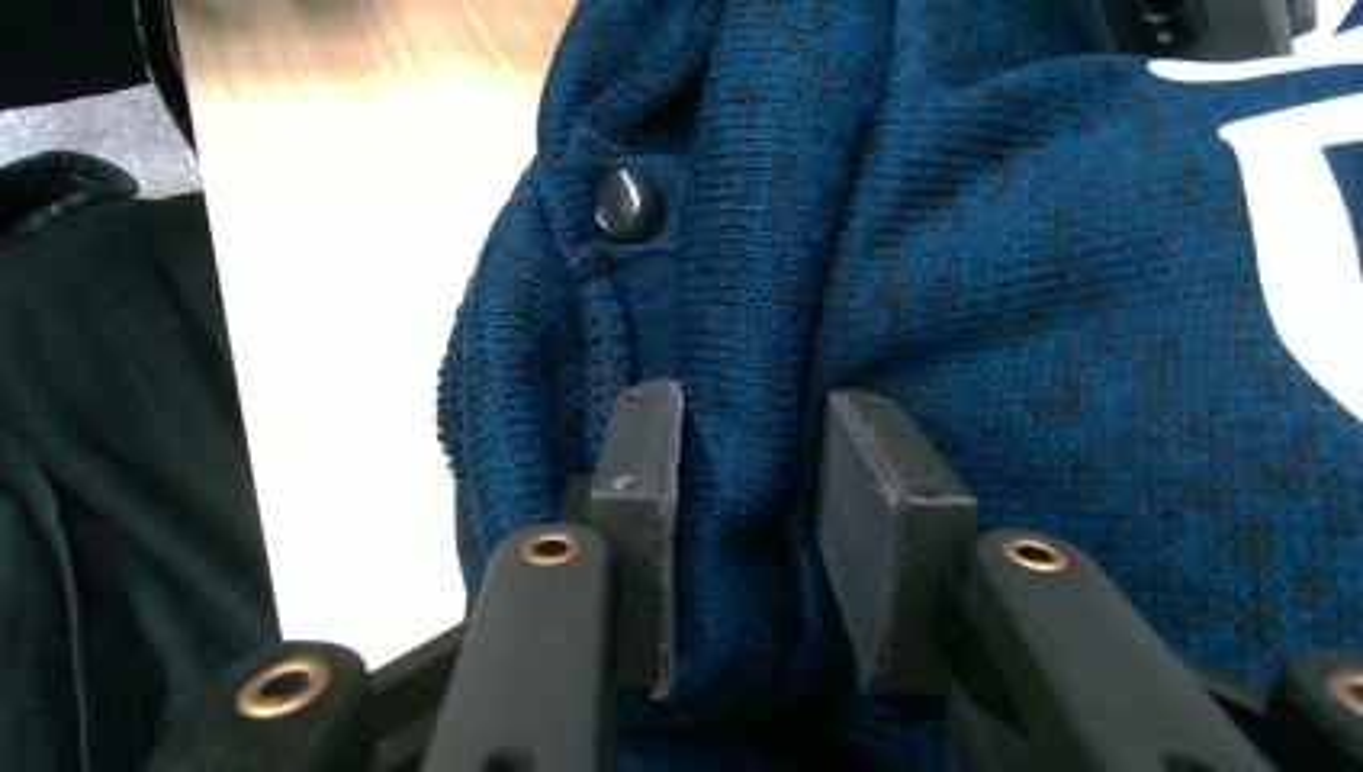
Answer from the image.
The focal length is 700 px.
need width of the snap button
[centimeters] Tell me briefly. The width of the snap button is 1.1 centimetres.
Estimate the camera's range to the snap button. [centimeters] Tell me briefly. The distance from the camera to the snap button is 11.0 centimetres.
